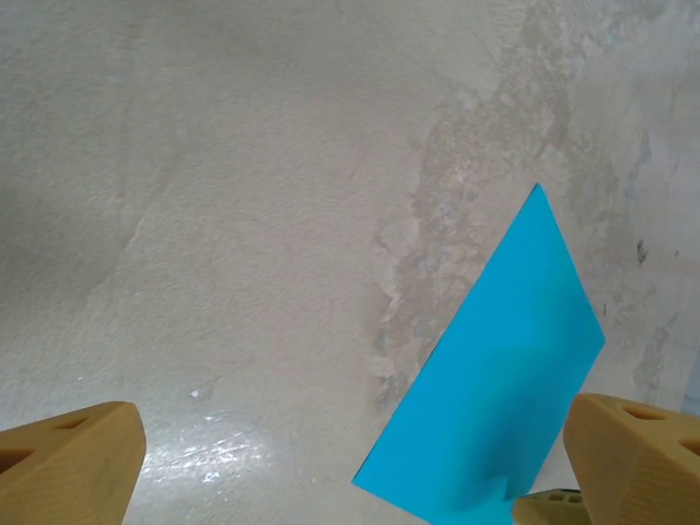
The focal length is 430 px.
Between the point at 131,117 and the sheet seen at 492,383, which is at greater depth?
The sheet seen at 492,383.
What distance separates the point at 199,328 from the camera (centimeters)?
Roughly 14.4 cm.
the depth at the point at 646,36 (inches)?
Roughly 12.0 in.
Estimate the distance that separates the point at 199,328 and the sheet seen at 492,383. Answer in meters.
Roughly 0.194 m.
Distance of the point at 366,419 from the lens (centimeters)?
Roughly 20.3 cm.
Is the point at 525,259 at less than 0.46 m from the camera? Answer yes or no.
Yes.
